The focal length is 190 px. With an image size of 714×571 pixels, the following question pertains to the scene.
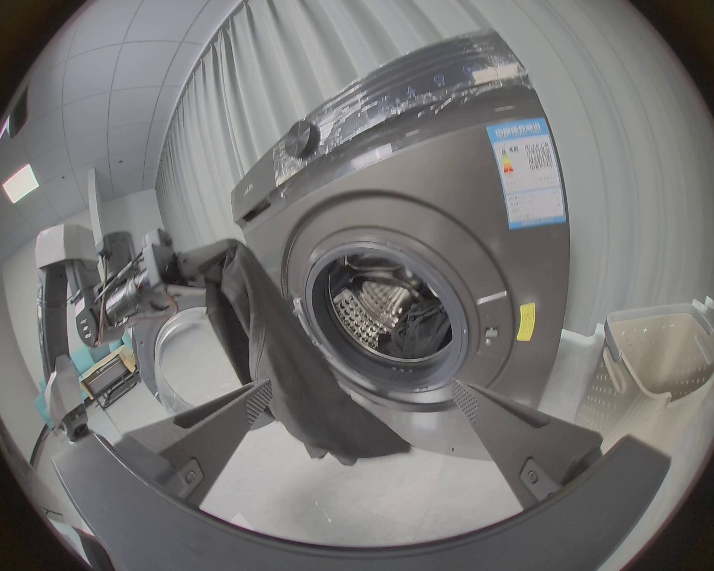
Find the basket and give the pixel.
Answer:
(654, 356)

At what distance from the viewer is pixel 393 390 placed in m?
0.390

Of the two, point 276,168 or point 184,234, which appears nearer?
point 276,168

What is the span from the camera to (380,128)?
0.185m

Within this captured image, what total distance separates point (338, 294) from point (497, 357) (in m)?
0.530

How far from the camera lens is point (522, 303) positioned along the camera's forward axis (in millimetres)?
190

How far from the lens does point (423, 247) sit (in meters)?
0.240

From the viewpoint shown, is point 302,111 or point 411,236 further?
point 302,111

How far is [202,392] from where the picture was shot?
102.7cm

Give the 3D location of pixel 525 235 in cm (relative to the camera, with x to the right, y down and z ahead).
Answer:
(18.1, -5.3, 16.2)

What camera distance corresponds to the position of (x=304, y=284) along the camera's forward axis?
0.388 m

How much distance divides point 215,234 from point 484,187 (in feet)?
6.662

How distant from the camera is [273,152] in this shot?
287mm

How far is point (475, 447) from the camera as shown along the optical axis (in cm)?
33.2

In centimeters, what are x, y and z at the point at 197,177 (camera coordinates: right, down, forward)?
(-151.6, -103.3, 135.9)

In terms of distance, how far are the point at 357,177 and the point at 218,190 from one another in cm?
162.2

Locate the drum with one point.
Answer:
(386,320)

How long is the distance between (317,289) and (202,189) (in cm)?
188.7

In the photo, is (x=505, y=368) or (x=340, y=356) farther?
(x=340, y=356)
